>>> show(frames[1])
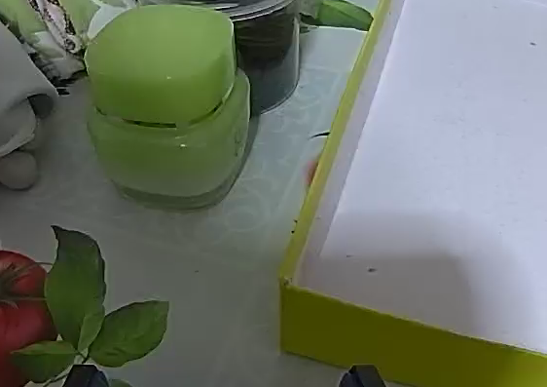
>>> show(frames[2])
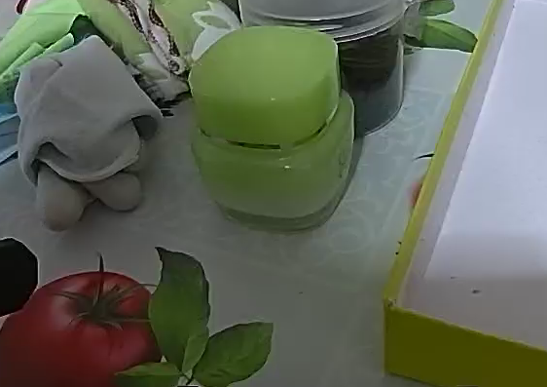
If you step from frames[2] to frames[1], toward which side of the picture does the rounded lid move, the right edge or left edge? left edge
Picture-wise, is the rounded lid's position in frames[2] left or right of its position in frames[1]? right
